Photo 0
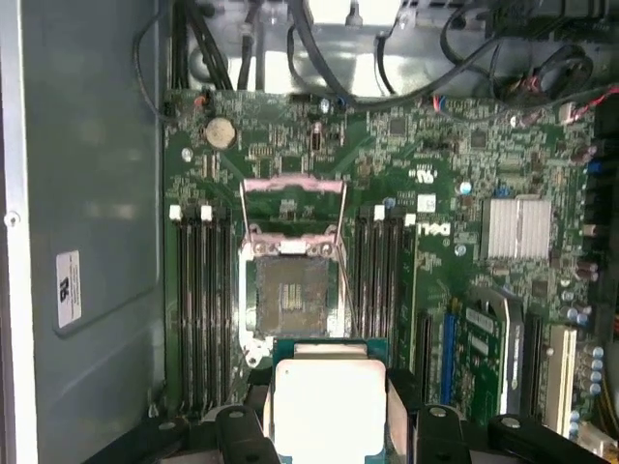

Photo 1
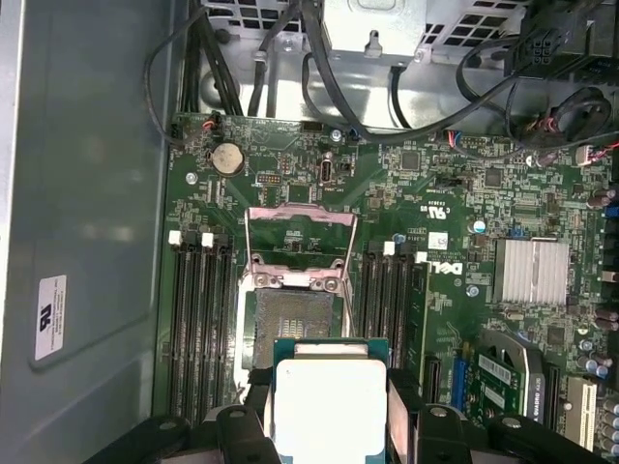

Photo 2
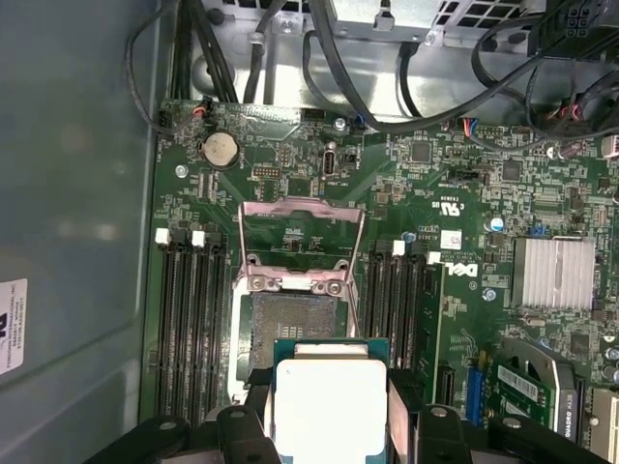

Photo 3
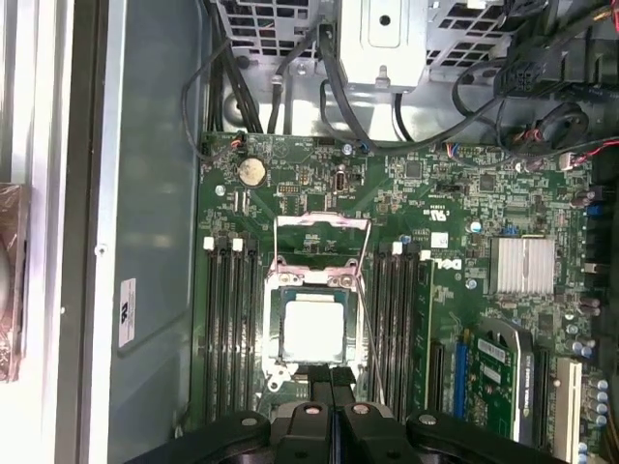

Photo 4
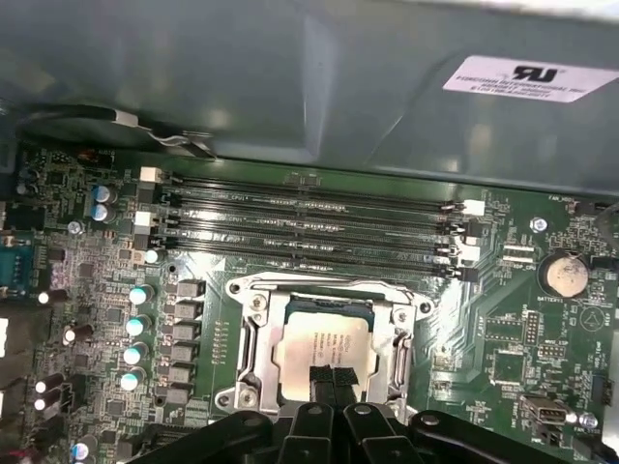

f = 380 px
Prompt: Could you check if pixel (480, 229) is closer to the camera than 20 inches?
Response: yep

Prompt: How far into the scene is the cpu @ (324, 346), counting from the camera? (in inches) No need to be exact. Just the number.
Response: 7

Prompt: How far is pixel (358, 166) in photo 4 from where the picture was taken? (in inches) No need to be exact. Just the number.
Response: 7

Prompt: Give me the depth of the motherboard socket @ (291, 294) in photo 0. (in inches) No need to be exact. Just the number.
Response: 11

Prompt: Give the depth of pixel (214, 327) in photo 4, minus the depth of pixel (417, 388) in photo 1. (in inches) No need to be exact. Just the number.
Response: 3

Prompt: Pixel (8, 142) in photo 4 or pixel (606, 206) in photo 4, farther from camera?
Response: pixel (606, 206) in photo 4

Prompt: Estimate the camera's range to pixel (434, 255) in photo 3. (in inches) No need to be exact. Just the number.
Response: 12

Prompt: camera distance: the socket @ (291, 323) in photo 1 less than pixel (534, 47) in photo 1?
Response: nope

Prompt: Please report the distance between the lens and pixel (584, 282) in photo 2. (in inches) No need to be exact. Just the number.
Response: 9

